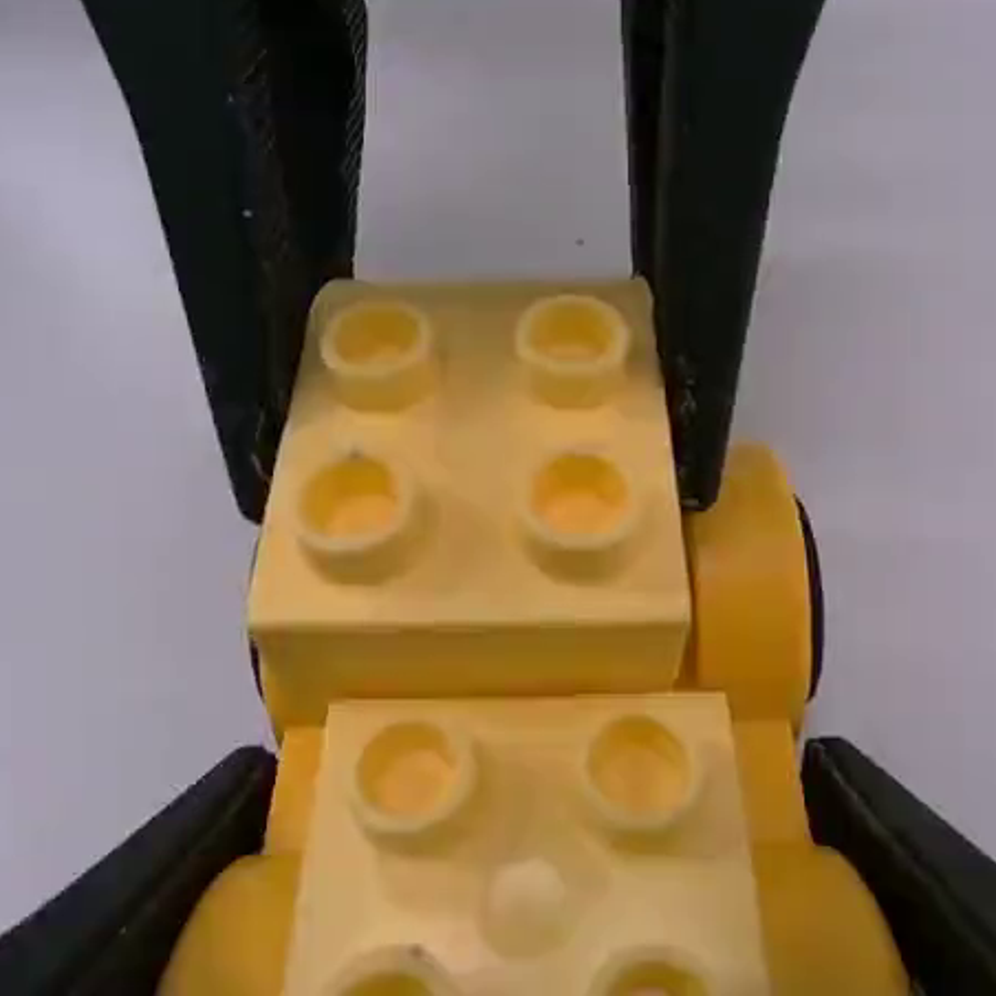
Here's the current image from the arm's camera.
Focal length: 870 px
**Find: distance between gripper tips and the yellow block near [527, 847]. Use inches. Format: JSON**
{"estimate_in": 1.4}

